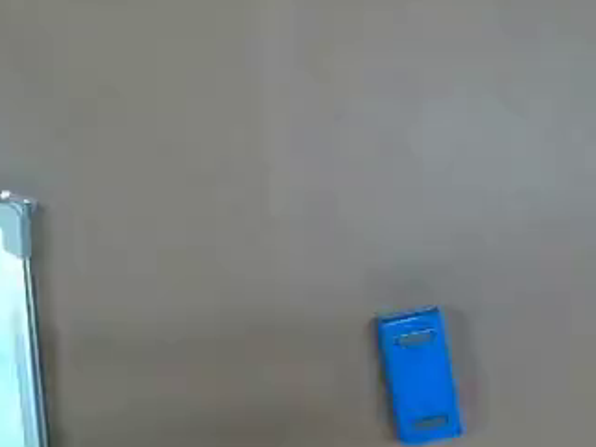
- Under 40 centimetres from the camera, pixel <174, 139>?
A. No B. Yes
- A. No
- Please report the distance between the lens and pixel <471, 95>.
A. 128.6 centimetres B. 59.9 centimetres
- B. 59.9 centimetres
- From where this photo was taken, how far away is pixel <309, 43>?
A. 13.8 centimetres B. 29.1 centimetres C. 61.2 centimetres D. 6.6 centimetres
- C. 61.2 centimetres
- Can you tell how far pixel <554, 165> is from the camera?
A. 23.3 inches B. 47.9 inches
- A. 23.3 inches
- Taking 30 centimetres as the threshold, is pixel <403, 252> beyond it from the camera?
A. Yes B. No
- A. Yes
